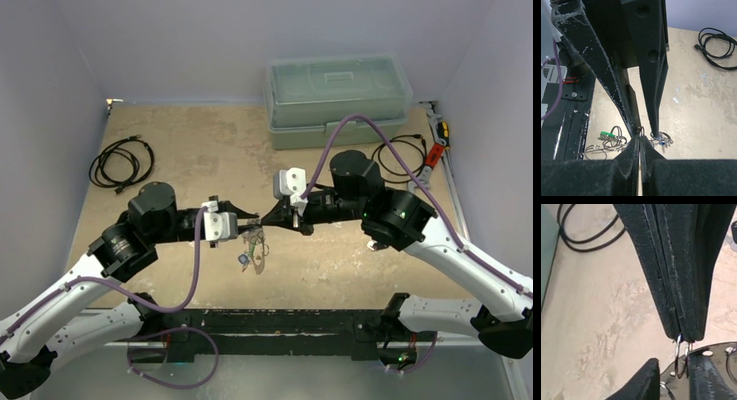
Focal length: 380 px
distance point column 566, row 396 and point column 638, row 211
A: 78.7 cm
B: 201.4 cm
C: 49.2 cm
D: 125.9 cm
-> C
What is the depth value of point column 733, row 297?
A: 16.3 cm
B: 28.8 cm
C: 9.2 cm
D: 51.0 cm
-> D
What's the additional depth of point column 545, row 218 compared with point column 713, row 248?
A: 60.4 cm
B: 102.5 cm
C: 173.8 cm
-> A
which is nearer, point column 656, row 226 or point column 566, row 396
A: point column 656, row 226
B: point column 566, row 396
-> A
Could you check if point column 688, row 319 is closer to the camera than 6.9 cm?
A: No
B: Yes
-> A
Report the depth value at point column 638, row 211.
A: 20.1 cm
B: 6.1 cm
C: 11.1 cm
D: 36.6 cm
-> C
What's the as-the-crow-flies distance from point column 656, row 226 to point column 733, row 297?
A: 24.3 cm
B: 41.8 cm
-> B
